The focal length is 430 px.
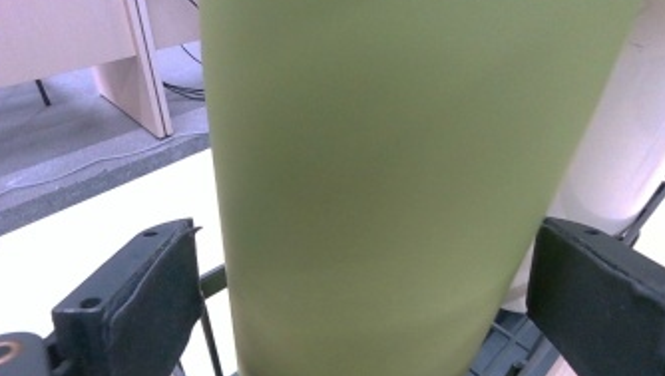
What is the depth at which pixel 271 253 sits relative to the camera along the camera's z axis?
0.063 metres

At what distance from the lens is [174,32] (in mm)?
1625

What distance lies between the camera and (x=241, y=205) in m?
0.063

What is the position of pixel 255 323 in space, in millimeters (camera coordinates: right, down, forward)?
(-14, 24, 76)

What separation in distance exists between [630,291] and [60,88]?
2.391 metres

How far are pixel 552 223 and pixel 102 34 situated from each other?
161.8cm

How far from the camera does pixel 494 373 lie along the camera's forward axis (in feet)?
0.587

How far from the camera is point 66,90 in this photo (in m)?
2.001

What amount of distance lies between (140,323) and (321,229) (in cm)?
3.8

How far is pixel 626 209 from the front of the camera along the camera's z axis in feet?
0.529

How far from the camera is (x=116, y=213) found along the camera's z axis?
12.72 inches

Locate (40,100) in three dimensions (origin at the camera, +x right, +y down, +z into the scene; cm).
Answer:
(-128.7, -38.6, 190.8)

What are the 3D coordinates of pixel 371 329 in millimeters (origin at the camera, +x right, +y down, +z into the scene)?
(6, 22, 65)

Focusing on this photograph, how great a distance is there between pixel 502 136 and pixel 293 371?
0.054 meters

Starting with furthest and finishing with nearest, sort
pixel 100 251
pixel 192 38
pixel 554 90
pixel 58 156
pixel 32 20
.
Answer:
pixel 192 38
pixel 58 156
pixel 32 20
pixel 100 251
pixel 554 90

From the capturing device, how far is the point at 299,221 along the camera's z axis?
0.057m

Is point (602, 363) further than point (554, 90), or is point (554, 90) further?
point (602, 363)

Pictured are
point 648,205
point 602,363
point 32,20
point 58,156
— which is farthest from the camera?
point 58,156

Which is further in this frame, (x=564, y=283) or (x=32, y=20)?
(x=32, y=20)

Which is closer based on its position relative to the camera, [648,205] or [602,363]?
[602,363]

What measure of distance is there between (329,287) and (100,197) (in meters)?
0.331

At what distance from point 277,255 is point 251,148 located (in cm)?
1.7

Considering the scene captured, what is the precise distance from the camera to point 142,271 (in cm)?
7.4
